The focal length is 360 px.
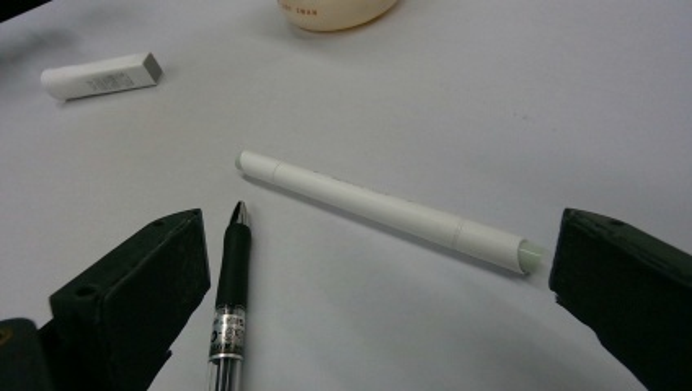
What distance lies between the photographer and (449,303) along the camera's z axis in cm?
12.7

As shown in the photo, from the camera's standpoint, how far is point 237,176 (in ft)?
0.627

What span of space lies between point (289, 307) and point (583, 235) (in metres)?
0.103

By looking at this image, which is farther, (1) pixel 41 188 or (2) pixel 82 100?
(2) pixel 82 100

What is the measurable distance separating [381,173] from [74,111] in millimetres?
261

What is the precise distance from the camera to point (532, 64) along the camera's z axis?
201mm

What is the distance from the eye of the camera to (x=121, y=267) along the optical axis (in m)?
0.064

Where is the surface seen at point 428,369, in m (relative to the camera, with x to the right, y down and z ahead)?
(0.027, 0.057, 0.115)

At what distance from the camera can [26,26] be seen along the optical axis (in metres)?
0.445

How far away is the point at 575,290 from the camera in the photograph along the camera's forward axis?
0.080 metres

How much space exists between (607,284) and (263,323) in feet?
0.367

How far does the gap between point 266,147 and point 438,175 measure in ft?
0.317

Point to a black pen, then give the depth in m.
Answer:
[230, 287], 0.138 m

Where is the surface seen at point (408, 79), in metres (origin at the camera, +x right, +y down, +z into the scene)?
(0.038, -0.070, 0.215)

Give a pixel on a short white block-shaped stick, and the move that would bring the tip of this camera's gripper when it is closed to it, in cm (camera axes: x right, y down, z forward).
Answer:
(102, 75), offset (-19.4, -9.8, 15.5)

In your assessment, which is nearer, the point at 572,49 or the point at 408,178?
the point at 408,178

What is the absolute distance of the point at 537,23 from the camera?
0.735 ft

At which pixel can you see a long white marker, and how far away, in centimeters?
(384, 210), 14.8 centimeters

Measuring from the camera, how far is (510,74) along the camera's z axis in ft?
0.653
